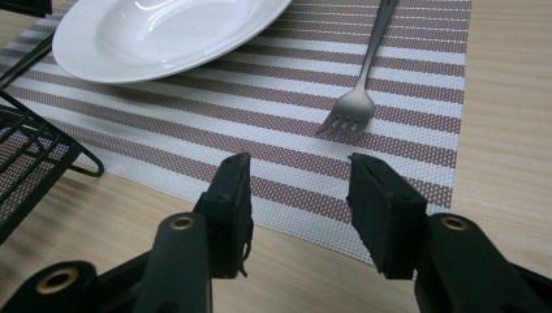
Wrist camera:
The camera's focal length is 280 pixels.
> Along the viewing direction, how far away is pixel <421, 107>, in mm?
approx. 167 millimetres
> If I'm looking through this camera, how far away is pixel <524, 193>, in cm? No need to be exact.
approx. 13 centimetres
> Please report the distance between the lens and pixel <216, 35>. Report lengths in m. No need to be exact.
approx. 0.24 metres
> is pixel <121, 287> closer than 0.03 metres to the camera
no
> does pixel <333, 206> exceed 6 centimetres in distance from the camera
yes
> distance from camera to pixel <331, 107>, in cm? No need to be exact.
approx. 18 centimetres
